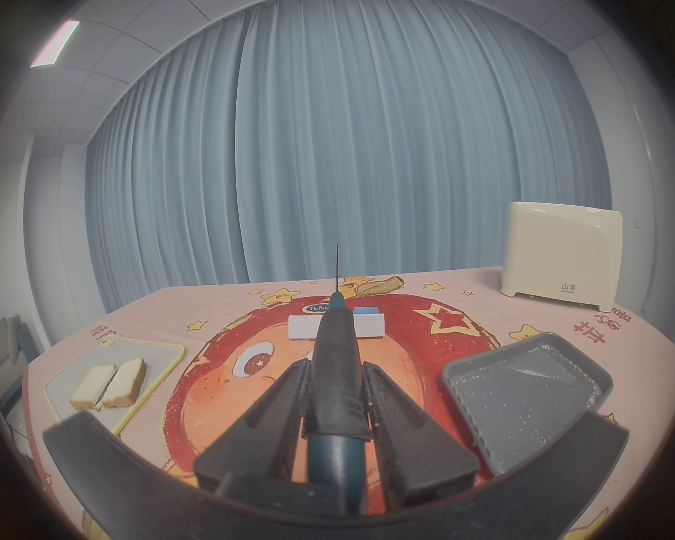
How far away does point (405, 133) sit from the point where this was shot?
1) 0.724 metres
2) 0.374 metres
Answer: 1)
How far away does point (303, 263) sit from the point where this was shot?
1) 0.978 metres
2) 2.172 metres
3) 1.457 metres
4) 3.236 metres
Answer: 1)
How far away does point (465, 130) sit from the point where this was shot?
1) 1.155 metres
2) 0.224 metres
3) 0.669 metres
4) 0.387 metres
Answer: 3)
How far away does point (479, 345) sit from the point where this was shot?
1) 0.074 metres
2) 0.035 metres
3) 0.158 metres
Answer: 3)
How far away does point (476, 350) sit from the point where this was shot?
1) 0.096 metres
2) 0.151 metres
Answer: 2)
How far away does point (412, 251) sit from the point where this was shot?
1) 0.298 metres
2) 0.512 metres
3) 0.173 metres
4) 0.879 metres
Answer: 4)
